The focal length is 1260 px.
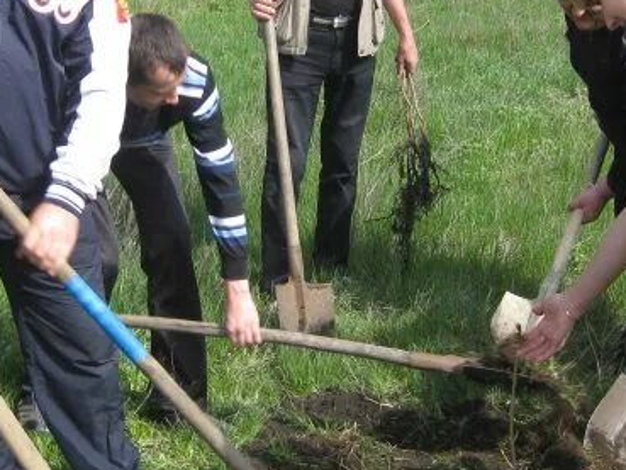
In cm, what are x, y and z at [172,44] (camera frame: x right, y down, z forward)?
(-45, -60, 394)

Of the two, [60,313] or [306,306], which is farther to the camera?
[306,306]

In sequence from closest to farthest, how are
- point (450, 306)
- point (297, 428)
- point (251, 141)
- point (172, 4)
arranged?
point (297, 428), point (450, 306), point (251, 141), point (172, 4)

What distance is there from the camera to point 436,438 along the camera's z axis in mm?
4298

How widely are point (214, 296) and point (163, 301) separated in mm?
636

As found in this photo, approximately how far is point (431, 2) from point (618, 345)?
996 cm

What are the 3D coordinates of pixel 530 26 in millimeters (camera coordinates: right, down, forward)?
(2082, -2001, 12006)

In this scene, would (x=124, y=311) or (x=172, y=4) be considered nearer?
(x=124, y=311)

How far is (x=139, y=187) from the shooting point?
4357mm

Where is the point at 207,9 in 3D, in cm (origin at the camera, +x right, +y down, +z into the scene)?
(-108, -232, 1276)

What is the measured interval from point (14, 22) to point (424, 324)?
2401 mm

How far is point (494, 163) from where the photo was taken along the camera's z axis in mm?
7161

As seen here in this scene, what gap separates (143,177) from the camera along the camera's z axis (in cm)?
434

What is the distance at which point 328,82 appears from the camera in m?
5.69

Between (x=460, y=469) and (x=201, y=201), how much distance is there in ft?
8.88

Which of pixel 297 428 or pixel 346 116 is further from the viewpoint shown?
pixel 346 116

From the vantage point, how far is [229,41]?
1052 centimetres

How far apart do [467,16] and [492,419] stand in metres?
9.00

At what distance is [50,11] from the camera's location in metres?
3.20

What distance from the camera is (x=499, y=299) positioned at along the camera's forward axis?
532 centimetres

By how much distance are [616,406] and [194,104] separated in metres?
1.60

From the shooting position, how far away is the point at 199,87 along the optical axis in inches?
158

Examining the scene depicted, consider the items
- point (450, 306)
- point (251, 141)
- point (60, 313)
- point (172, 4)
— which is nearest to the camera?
point (60, 313)
